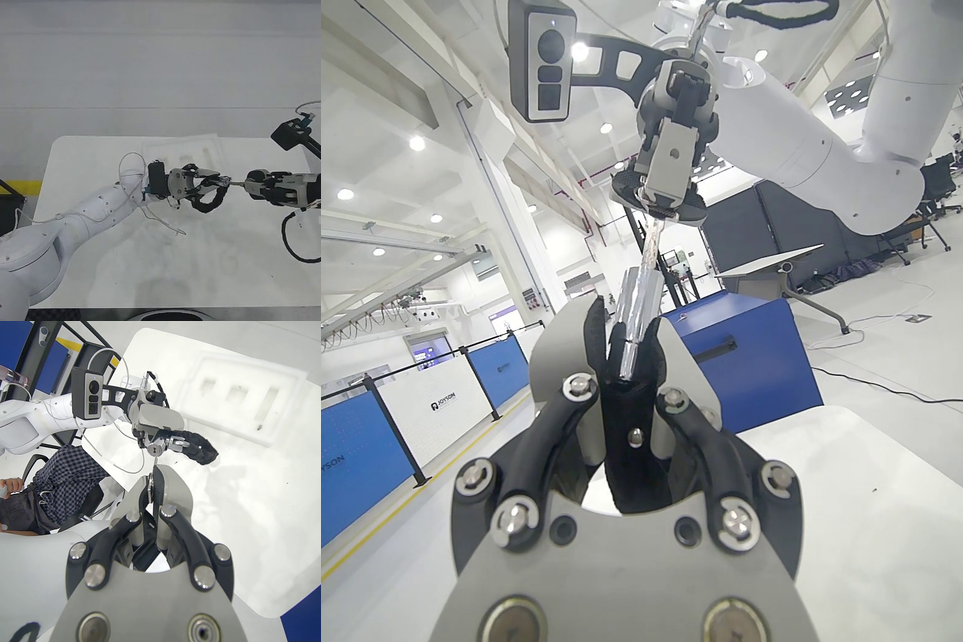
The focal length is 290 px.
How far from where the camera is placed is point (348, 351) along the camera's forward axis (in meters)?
4.52

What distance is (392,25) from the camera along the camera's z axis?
8.477ft

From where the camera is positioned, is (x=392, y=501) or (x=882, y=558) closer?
(x=882, y=558)

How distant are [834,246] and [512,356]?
17.072ft

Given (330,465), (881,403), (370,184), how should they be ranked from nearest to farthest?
(881,403)
(330,465)
(370,184)

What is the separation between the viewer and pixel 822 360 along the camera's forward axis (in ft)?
6.74

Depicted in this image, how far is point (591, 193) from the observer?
7.58m

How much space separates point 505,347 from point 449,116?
12.291 feet

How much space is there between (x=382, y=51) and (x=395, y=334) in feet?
14.44

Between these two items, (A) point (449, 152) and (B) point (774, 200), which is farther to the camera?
(A) point (449, 152)

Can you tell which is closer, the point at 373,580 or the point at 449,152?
the point at 373,580

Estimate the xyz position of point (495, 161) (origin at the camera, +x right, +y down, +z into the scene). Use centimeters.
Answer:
(-251.9, -275.7, 484.3)

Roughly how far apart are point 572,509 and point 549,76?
9.86 inches

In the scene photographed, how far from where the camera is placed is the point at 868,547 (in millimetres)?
292

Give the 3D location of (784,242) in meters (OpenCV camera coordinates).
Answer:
(1.806, -0.989, 3.728)

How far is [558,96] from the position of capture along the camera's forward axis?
20.4cm

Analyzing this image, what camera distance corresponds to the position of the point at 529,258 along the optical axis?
557.2 cm

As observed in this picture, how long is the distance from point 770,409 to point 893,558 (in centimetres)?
38.8

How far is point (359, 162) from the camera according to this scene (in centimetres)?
376.7

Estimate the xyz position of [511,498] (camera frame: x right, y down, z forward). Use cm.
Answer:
(-2.8, 3.9, 6.0)

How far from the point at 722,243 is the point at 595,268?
4.42 m

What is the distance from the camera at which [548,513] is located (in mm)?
60

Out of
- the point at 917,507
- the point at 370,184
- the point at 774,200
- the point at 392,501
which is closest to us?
the point at 917,507
